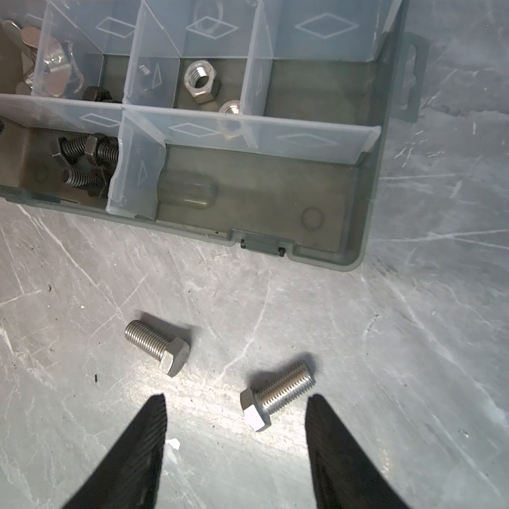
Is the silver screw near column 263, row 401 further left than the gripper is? No
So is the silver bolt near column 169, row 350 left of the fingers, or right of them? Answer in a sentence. Horizontally, the silver bolt near column 169, row 350 is offset from the gripper to the left.
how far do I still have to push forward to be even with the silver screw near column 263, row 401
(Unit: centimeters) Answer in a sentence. Along where the gripper points, the separation between its tips and the silver screw near column 263, row 401 is 6.4 centimeters.
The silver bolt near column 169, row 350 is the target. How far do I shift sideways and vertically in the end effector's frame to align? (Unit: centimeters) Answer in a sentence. The in-plane displacement from the gripper axis to the silver bolt near column 169, row 350 amounts to 4.4 centimeters left and 6.3 centimeters down.
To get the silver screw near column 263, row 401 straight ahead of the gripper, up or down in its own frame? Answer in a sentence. To aim directly at the silver screw near column 263, row 401, the end effector must shift, in its own frame, down.
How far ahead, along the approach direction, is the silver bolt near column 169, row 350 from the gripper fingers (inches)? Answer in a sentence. Projected onto the approach axis, the distance from the fingertips to the silver bolt near column 169, row 350 comes to 3.4 inches.
